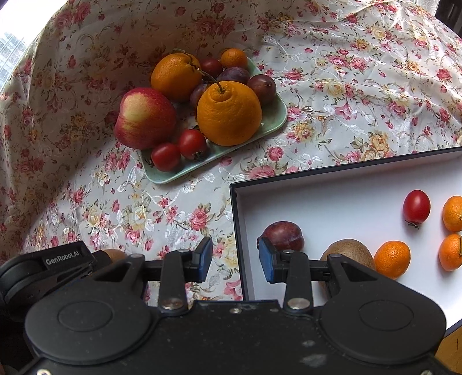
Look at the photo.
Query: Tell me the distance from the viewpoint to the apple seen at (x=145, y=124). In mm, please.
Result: Its depth is about 200 millimetres.
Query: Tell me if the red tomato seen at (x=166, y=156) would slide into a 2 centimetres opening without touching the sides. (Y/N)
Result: N
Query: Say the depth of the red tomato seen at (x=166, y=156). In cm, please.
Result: Estimated at 22.3 centimetres.
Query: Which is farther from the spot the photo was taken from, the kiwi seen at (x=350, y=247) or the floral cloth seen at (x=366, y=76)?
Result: The floral cloth is further away.
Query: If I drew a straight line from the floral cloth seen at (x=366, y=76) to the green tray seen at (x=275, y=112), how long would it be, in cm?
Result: That's roughly 15.3 centimetres.
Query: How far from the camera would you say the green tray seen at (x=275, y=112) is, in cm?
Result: Close to 23.4 centimetres.
